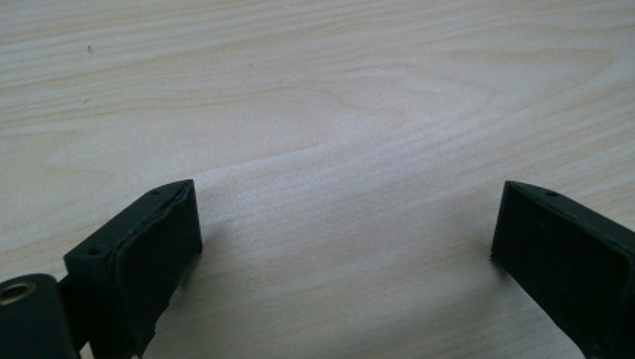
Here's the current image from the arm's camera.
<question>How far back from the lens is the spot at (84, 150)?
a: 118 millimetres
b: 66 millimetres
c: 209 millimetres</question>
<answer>a</answer>
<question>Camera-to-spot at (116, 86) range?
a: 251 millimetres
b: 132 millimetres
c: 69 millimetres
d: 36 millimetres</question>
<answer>b</answer>
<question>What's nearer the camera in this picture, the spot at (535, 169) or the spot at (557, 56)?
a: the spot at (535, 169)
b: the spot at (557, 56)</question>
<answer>a</answer>
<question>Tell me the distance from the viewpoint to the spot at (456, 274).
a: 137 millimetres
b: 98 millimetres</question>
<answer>b</answer>
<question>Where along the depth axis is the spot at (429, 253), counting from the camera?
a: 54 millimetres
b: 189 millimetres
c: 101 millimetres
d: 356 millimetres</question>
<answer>c</answer>
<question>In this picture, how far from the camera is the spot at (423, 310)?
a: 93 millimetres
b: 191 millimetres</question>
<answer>a</answer>
